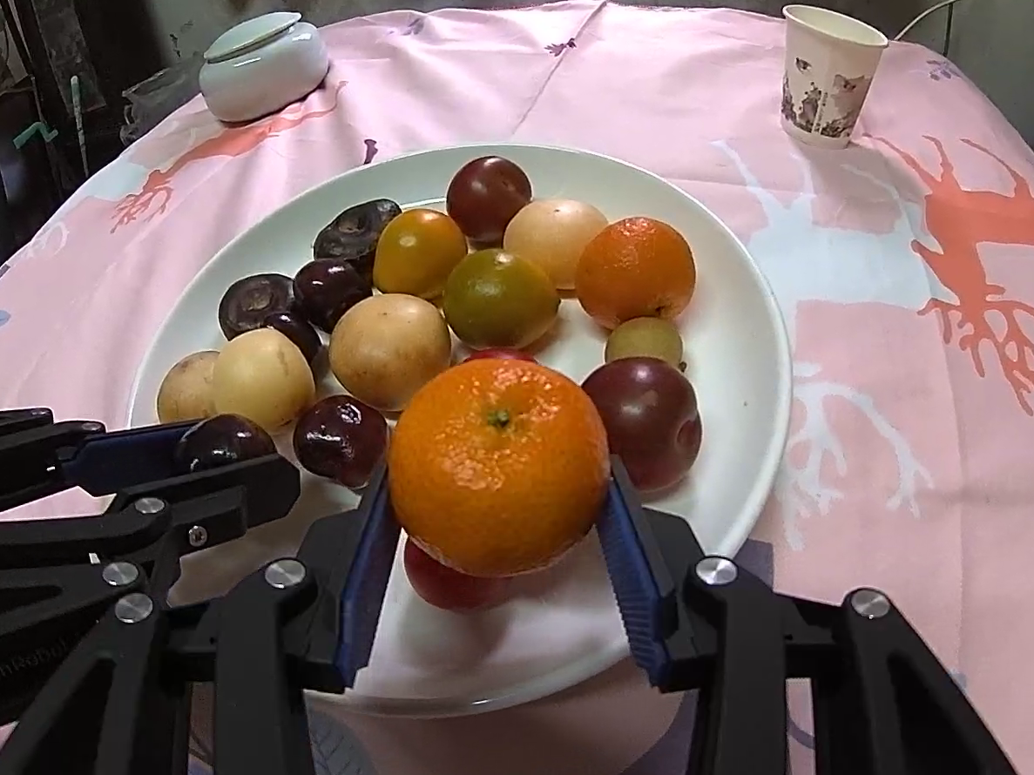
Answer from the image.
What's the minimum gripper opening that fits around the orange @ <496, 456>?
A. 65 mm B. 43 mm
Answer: B
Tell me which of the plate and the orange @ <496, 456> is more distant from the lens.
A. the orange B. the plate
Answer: B
